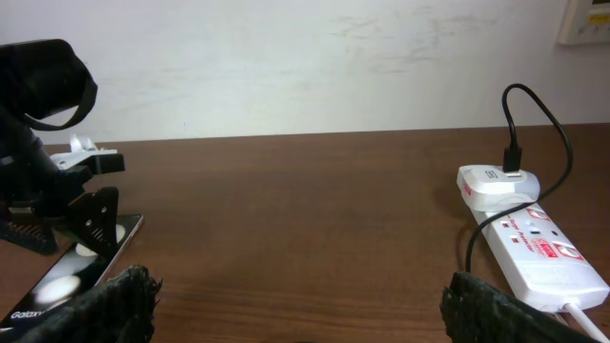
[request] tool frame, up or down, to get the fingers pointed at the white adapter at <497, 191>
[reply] Down.
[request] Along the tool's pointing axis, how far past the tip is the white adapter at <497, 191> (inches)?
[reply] 8 inches.
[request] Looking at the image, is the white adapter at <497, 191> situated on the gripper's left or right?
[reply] Right.
